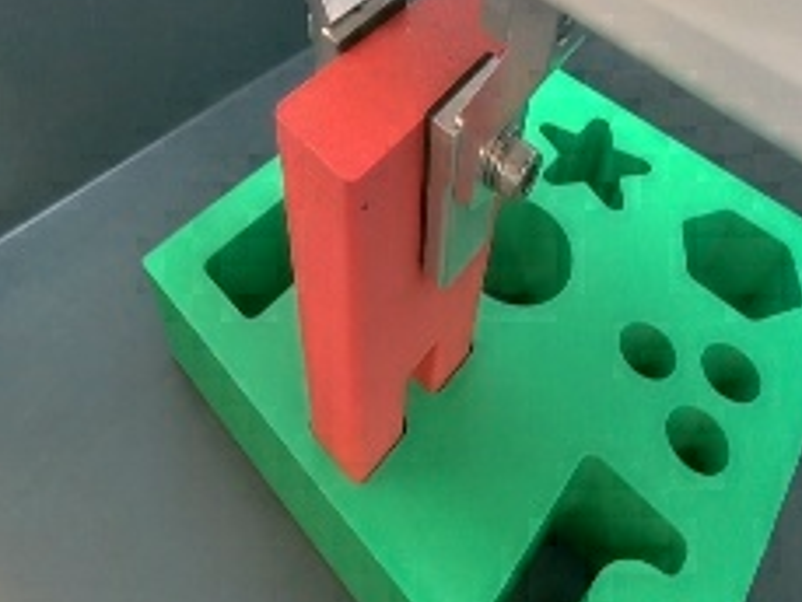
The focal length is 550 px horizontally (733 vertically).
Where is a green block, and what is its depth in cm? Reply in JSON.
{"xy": [565, 540], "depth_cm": 22.6}
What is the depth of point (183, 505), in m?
0.231
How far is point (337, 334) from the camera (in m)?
0.136
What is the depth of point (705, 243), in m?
0.266
